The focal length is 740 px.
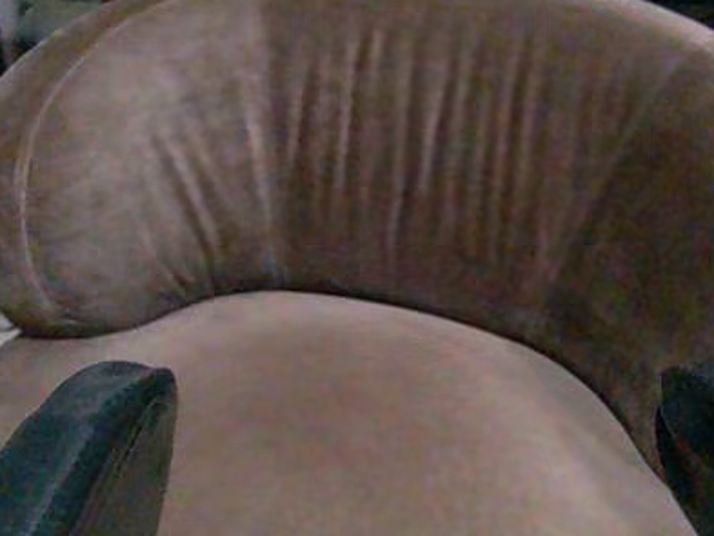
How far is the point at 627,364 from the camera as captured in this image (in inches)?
26.88

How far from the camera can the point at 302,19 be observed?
82.1 centimetres

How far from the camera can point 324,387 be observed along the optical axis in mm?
674

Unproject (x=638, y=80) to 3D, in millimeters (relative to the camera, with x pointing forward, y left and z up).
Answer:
(726, -271, 179)

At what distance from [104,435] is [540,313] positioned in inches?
29.27

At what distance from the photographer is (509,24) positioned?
31.08 inches

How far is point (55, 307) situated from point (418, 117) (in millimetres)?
422

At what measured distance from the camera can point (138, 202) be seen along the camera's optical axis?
757 millimetres

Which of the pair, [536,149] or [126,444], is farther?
[536,149]

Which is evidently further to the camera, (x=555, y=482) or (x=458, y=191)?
(x=458, y=191)

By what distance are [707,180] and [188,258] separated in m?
0.52

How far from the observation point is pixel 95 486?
6.8 centimetres

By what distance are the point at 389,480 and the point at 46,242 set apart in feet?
1.30

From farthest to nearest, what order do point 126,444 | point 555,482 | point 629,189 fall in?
point 629,189
point 555,482
point 126,444

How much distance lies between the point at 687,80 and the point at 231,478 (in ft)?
1.79

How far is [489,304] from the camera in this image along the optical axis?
808 mm

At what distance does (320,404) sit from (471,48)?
1.343 feet

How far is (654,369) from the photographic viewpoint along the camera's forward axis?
0.65 metres

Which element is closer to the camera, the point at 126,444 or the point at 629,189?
the point at 126,444

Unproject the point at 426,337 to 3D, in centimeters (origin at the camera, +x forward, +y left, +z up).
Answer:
(78.6, -7.3, -7.5)

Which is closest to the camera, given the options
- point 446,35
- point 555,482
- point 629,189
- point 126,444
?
point 126,444

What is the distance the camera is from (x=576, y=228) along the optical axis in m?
0.74

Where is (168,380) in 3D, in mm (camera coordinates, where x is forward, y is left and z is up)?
(97, 25, -15)
